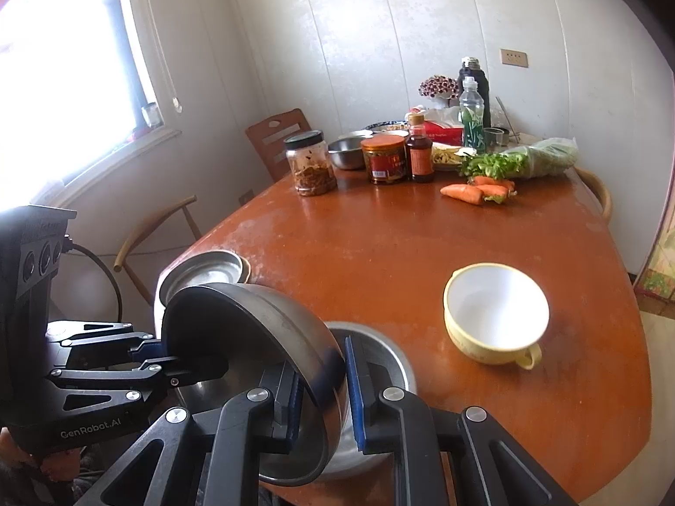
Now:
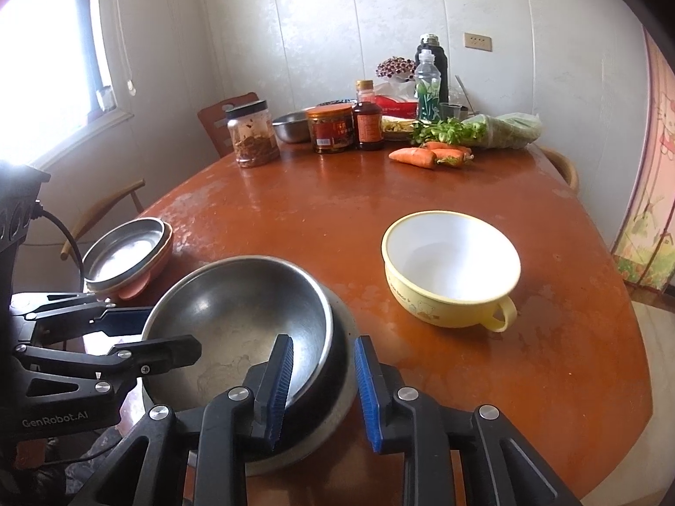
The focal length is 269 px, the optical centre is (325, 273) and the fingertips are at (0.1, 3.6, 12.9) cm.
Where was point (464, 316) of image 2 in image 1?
[502, 357]
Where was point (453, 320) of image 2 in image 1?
[493, 359]
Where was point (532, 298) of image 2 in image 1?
[557, 337]
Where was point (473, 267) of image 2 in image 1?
[511, 314]
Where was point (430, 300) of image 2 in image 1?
[477, 347]
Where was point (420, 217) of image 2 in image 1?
[473, 270]
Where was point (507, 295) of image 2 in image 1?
[535, 343]
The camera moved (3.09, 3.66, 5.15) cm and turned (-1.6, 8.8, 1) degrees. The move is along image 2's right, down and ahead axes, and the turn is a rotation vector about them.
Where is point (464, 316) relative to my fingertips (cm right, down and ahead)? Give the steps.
In image 1: (502, 357)
Lens distortion: too large to triangulate
Depth by eye ≈ 16.0 cm
Right of the camera ≈ 9.2 cm
Down from the camera ≈ 2.9 cm
From the fingertips = (right, down, depth) - fingertips = (9.2, 2.9, 16.0) - (0.1, 3.6, 12.9) = (9.1, -0.7, 3.1) cm
Between the fingers? no
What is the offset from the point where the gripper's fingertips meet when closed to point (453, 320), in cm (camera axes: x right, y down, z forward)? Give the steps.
In image 1: (493, 359)
Lens distortion: too large to triangulate
Depth by eye ≈ 16.6 cm
Right of the camera ≈ 8.6 cm
Down from the camera ≈ 3.2 cm
From the fingertips = (right, down, depth) - fingertips = (8.6, 3.2, 16.6) - (0.1, 3.6, 12.9) = (8.5, -0.4, 3.7) cm
Between the fingers? no
